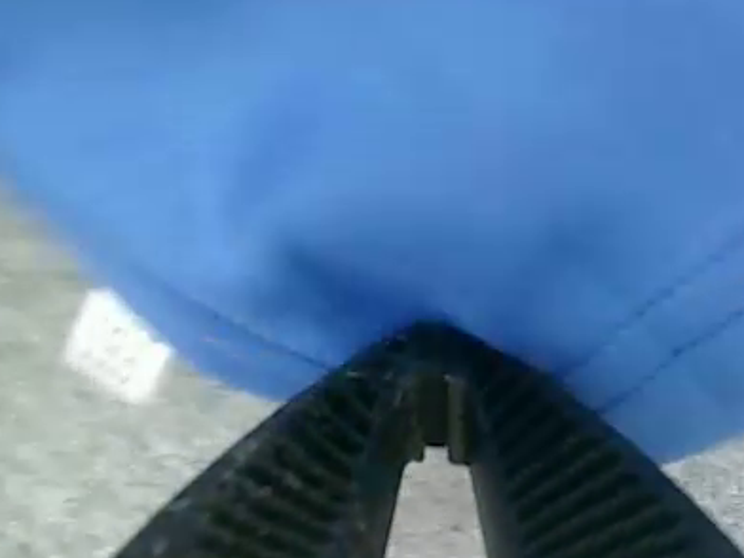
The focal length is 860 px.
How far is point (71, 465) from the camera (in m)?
0.18
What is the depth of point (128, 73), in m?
0.12
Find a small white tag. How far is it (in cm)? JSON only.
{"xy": [112, 350], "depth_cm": 16.1}
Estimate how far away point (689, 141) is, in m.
0.12
